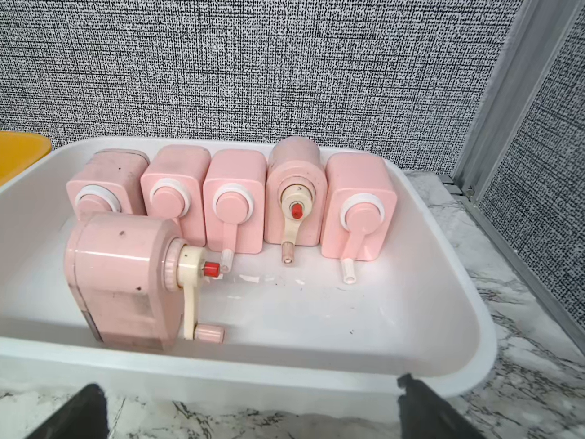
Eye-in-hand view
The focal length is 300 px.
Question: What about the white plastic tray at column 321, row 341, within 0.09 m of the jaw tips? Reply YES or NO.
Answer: NO

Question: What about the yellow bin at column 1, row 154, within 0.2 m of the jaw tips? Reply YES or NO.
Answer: NO

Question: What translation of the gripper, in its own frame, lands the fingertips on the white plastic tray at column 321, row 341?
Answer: right: 0.052 m, down: 0.085 m and forward: 0.108 m

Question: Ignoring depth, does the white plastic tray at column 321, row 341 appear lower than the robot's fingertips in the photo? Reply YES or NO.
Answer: NO

